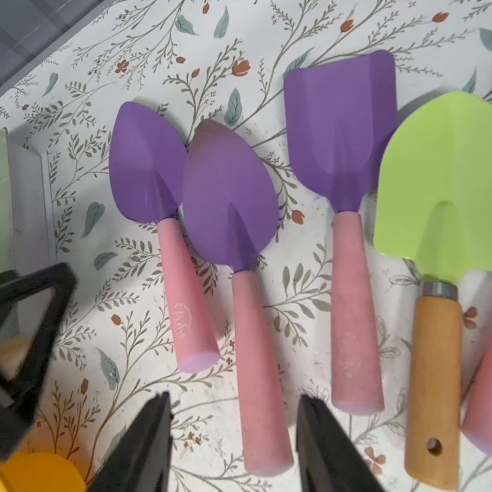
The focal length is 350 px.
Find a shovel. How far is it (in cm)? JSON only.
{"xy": [455, 167], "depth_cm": 20.3}
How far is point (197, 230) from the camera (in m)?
0.25
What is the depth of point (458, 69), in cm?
23.0
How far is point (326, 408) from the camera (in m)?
0.09
